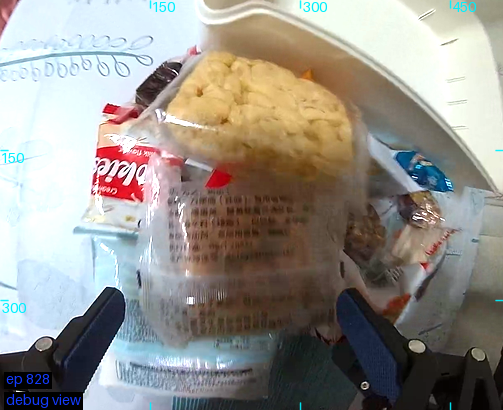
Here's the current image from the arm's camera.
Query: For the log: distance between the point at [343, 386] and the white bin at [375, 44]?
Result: About 39.5 centimetres
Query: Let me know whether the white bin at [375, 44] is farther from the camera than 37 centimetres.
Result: No
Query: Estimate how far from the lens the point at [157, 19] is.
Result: About 15.7 centimetres
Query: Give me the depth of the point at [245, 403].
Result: About 20.8 centimetres
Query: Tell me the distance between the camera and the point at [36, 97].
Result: About 13.4 centimetres
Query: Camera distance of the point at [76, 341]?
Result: About 6.0 centimetres
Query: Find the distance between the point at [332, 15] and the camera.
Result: About 20.1 centimetres
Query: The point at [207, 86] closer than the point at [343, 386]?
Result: Yes
